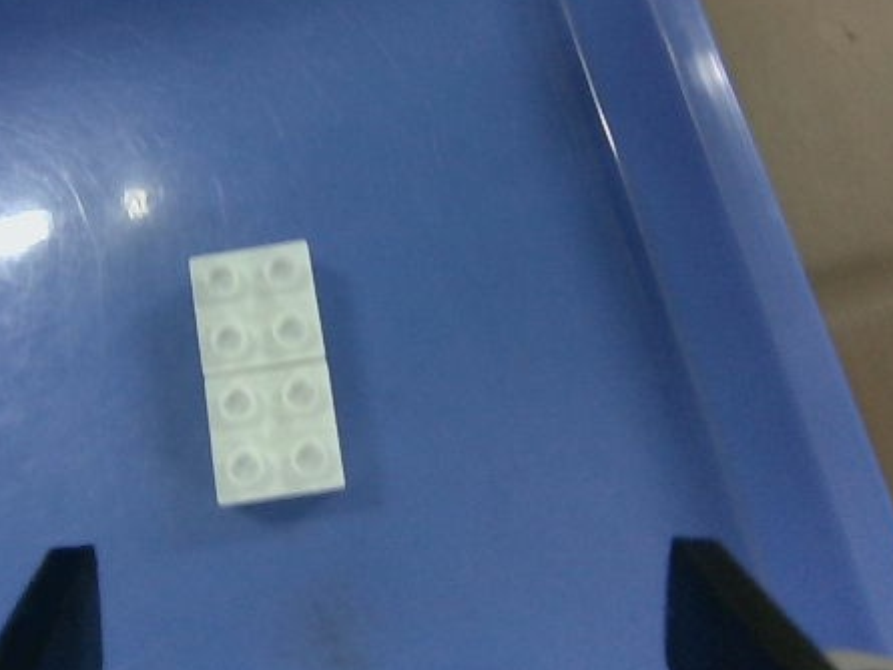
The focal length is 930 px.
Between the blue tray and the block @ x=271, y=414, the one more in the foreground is the block.
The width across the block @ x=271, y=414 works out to 1.2 in.
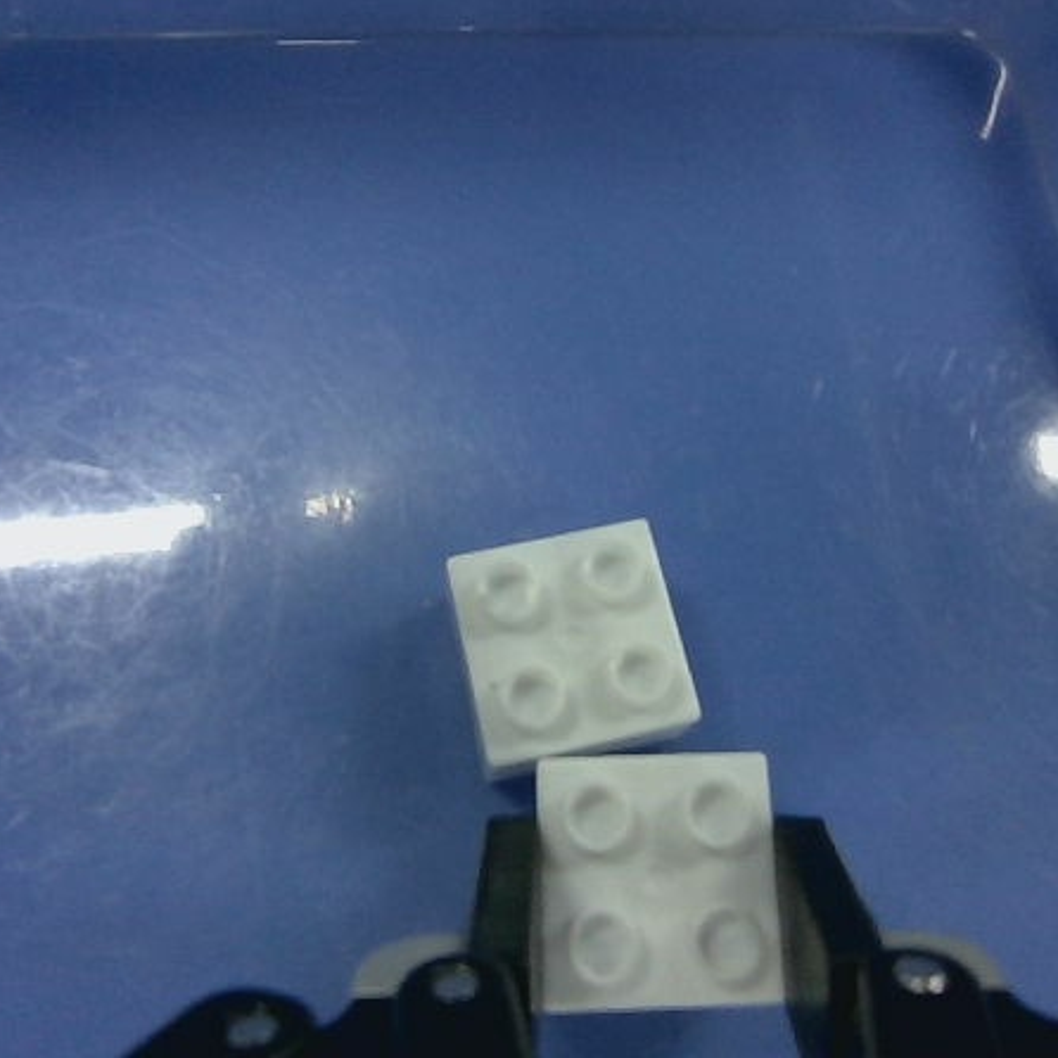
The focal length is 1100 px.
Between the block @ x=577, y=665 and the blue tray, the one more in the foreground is the block.
